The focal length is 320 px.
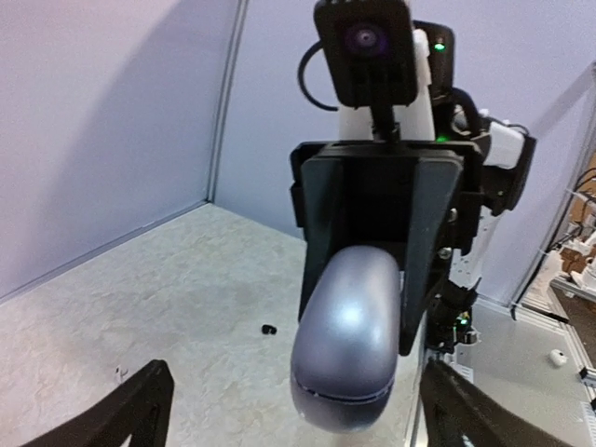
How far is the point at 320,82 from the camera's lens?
80.3cm

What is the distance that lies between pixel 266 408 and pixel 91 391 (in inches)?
10.20

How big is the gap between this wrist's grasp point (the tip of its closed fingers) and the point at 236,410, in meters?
0.380

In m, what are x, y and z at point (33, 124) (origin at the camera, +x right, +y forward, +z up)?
(-0.465, 0.414, 0.169)

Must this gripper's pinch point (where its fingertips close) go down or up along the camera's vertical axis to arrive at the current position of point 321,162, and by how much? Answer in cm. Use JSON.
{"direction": "up", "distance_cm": 7.8}

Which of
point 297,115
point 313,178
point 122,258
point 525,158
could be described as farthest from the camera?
point 297,115

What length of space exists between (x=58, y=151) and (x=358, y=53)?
608 mm

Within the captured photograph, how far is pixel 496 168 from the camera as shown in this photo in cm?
40.8

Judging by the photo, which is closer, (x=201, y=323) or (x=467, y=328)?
(x=201, y=323)

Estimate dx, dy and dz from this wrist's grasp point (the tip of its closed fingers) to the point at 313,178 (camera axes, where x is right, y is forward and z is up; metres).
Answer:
(0.008, 0.047, 0.071)

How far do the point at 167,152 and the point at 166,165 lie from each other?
3.6 cm

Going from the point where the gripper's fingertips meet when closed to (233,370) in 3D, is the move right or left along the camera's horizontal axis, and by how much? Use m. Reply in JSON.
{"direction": "left", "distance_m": 0.099}

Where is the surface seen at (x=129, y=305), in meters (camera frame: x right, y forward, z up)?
(-0.307, 0.520, -0.161)

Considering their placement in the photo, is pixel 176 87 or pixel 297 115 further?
pixel 297 115

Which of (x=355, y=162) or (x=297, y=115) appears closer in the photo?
(x=355, y=162)

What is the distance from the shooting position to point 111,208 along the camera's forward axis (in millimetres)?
670

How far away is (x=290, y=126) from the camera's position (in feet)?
2.894

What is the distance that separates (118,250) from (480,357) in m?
0.851

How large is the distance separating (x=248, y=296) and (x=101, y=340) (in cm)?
30.3

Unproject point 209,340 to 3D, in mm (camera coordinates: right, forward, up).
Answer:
(-146, 502, -206)

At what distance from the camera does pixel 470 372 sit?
0.529 meters

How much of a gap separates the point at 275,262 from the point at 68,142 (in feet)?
1.780

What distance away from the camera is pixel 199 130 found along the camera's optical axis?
895mm

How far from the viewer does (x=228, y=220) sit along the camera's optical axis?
0.918 meters

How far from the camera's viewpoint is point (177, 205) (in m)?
0.917

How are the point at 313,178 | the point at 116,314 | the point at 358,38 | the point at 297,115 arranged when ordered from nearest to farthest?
the point at 358,38, the point at 313,178, the point at 116,314, the point at 297,115

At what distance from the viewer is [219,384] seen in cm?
42.6
